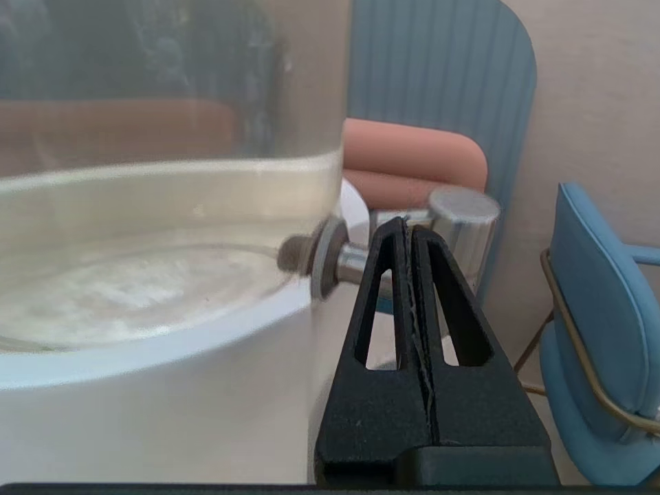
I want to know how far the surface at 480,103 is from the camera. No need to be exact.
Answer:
101 cm.
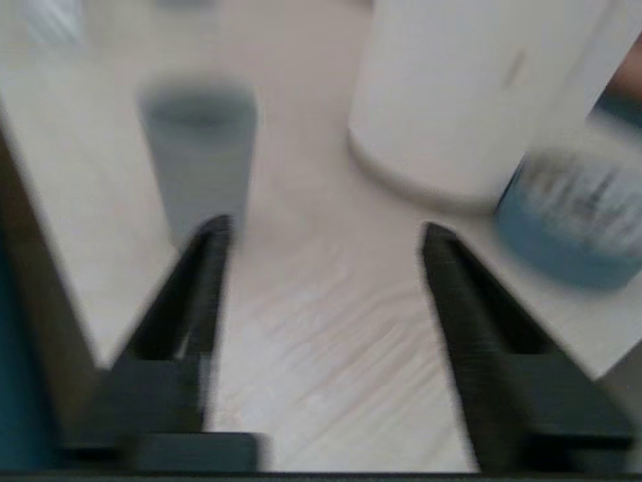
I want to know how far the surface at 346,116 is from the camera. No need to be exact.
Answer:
49 cm.
